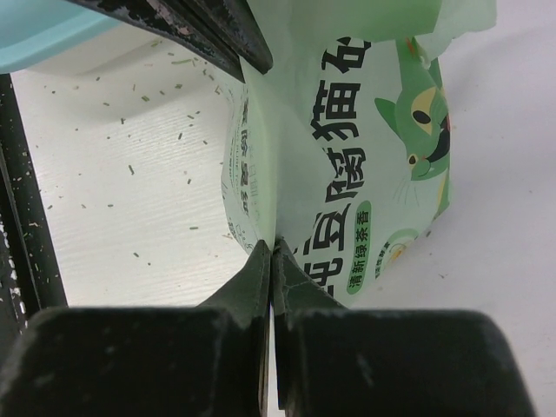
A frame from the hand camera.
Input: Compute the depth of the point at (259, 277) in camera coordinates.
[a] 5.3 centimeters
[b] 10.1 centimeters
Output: b
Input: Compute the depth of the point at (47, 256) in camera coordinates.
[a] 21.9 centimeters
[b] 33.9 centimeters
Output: b
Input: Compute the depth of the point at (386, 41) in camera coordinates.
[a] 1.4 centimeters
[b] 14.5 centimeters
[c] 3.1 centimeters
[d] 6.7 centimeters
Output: b
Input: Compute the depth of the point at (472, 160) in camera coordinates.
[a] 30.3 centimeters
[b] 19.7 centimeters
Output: a
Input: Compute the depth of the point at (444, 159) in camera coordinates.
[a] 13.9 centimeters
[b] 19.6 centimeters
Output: b
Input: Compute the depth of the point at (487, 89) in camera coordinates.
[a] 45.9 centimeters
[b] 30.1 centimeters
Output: b
